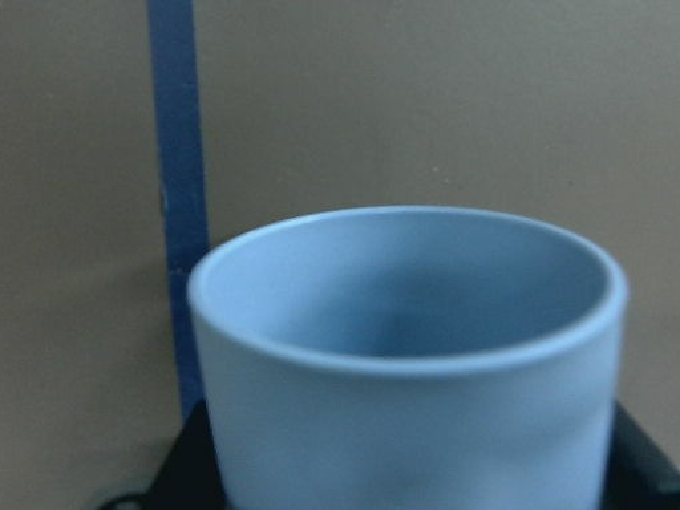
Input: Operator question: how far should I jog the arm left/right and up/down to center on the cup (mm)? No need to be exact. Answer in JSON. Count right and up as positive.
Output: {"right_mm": -4, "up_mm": 32}
